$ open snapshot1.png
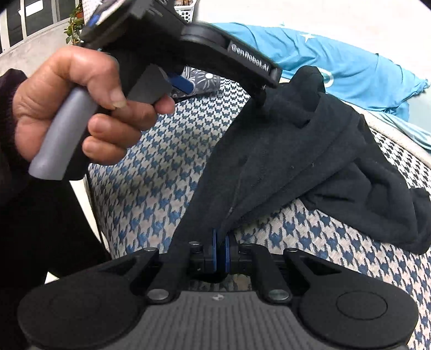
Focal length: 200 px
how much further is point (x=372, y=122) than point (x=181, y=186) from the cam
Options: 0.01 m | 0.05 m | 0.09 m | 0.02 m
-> 0.09 m
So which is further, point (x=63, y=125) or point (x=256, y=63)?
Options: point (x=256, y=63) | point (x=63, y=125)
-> point (x=256, y=63)
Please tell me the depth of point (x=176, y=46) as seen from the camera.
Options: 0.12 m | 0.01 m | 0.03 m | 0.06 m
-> 0.12 m
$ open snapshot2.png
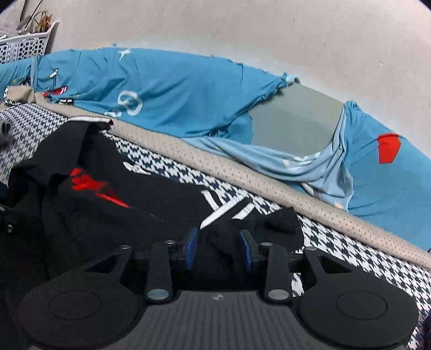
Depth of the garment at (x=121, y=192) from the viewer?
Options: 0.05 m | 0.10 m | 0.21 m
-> 0.21 m
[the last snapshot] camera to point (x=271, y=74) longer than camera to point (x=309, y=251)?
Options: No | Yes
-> Yes
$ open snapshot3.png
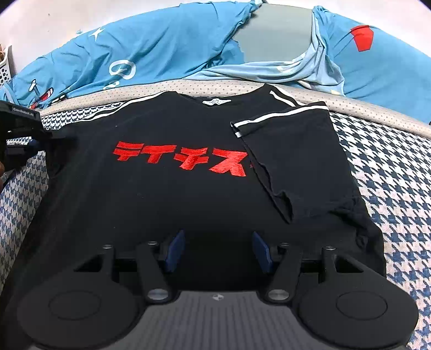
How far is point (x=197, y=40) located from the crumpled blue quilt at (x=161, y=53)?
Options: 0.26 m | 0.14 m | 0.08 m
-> 0.08 m
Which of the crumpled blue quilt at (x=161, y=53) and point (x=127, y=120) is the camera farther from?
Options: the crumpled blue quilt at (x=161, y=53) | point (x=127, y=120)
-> the crumpled blue quilt at (x=161, y=53)
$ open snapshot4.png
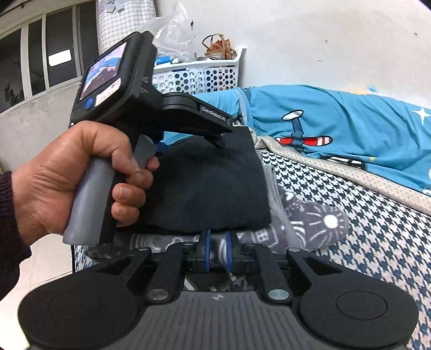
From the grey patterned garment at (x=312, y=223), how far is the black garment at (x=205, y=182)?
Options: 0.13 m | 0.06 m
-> 0.13 m
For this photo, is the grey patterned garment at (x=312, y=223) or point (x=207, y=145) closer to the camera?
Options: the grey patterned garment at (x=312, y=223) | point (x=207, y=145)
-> the grey patterned garment at (x=312, y=223)
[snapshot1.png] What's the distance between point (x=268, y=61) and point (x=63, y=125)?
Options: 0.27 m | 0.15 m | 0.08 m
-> 0.15 m
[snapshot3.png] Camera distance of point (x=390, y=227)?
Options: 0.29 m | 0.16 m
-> 0.16 m
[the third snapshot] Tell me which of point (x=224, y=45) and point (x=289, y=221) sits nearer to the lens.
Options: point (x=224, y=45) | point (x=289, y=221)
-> point (x=289, y=221)
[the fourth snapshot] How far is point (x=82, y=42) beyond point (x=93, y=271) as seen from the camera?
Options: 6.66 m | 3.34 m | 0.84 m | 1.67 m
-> 1.67 m
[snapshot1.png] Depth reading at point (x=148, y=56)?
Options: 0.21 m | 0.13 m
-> 0.13 m
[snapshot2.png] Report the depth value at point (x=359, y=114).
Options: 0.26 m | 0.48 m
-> 0.26 m
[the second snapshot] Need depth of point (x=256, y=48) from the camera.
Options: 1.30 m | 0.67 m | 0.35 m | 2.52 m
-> 0.35 m
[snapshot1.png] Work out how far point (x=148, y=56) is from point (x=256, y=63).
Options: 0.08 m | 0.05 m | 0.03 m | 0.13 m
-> 0.08 m
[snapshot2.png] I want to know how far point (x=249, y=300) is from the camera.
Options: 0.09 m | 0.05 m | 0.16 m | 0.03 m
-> 0.05 m
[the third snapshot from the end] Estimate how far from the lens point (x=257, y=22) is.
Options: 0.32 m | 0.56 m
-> 0.32 m
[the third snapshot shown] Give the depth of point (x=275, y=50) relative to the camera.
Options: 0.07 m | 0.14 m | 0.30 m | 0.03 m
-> 0.30 m
